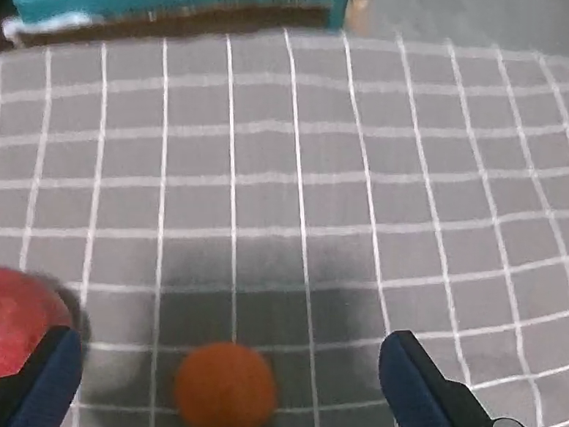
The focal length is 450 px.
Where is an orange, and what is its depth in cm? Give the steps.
Pixel: (223, 386)
Edge pixels: (173, 390), (276, 390)
Size in the image = 276 - 173 = 103 px
Actual size ≈ 4.4 cm
Depth = focal length · actual size / size in the image = 450 · 4.4 / 103 = 19.2 cm
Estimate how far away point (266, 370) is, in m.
0.19
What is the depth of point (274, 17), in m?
0.44
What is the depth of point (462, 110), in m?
0.27
